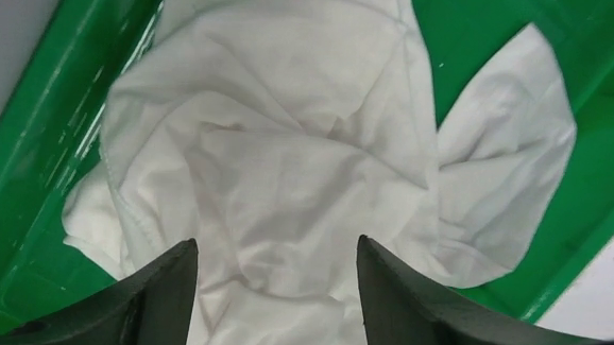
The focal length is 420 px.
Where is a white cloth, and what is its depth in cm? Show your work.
Position in the image: (270, 135)
Endpoints: (106, 108), (460, 286)
Apparent size = √((460 - 106)² + (286 - 108)²) = 396 px
Physical size ≈ 19.4 cm
Depth = focal length × physical size / apparent size = 420 × 19.4 / 396 = 20.6 cm
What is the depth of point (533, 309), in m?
0.202
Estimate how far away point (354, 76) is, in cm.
19.3
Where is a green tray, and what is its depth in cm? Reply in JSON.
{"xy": [5, 268], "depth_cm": 21.5}
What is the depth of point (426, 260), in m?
0.215
